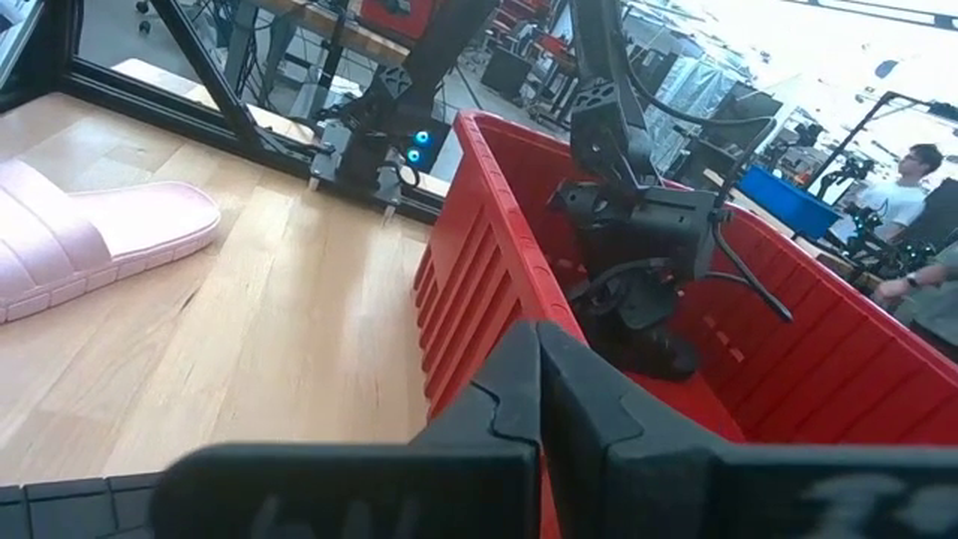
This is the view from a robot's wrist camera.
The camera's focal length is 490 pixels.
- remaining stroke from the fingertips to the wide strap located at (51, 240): 215mm
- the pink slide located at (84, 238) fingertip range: 373mm
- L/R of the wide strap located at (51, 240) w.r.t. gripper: Left
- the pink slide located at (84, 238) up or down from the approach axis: Down
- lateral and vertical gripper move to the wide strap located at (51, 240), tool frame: Left 302mm, down 40mm
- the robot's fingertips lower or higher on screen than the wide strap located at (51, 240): Lower
